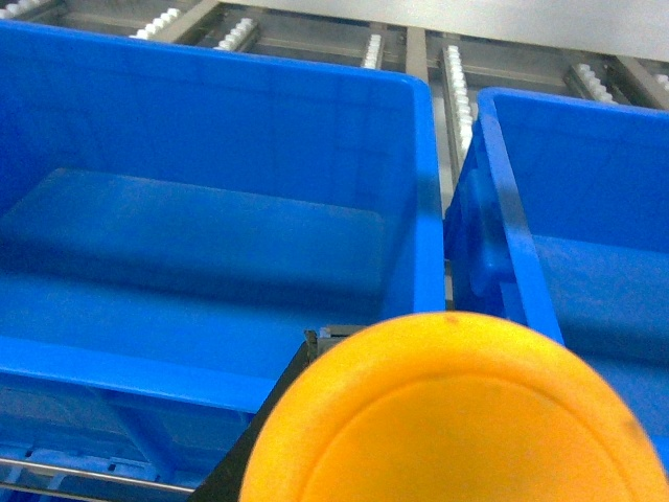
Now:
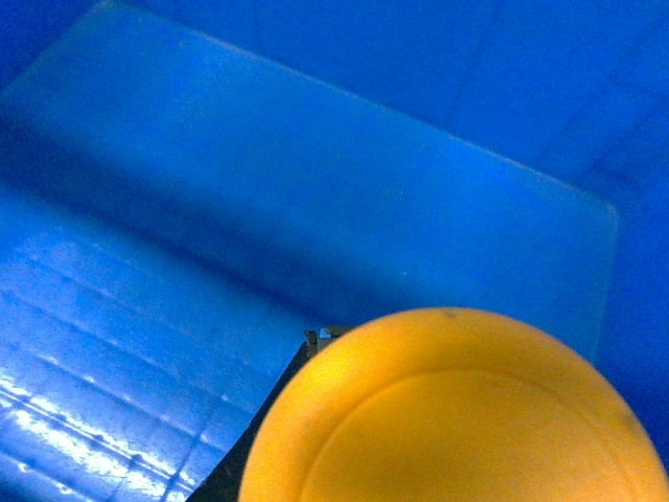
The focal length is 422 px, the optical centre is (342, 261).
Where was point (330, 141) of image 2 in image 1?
[210, 214]
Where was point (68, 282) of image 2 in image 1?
[52, 312]
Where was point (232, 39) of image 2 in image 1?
[143, 173]
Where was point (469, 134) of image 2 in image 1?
[289, 194]
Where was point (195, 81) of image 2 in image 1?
[123, 198]
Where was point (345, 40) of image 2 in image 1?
[207, 159]
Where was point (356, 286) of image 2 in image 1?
[236, 279]
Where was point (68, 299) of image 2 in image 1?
[53, 320]
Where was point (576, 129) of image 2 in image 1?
[335, 176]
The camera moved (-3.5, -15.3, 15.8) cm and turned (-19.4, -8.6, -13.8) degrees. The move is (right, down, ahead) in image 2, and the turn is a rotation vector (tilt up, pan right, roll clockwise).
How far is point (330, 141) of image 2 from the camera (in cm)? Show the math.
Same point in image 1: (210, 214)
Lens distortion: small
Corrected for the turn = (210, 214) rotated by (19.4, 8.6, 13.8) degrees = (300, 37)
Shift in y = 37 − 141 = -104 px
Pixels from centre = 37 − 261 = -224 px
Depth = (focal length × move down − pixels from centre × move ahead) ÷ shift = (422 × (-15.3) − (-224) × 15.8) ÷ (-104) = (-6456.6 − (-3539.2)) ÷ (-104) = -2917.4 ÷ (-104) = 28.1 cm
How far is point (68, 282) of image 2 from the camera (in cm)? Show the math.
Same point in image 1: (52, 312)
Lens distortion: small
Corrected for the turn = (52, 312) rotated by (19.4, 8.6, 13.8) degrees = (140, 109)
Shift in y = 109 − 282 = -173 px
Pixels from centre = 109 − 261 = -152 px
Depth = (focal length × move down − pixels from centre × move ahead) ÷ shift = (422 × (-15.3) − (-152) × 15.8) ÷ (-173) = (-6456.6 − (-2401.6)) ÷ (-173) = -4055 ÷ (-173) = 23.4 cm
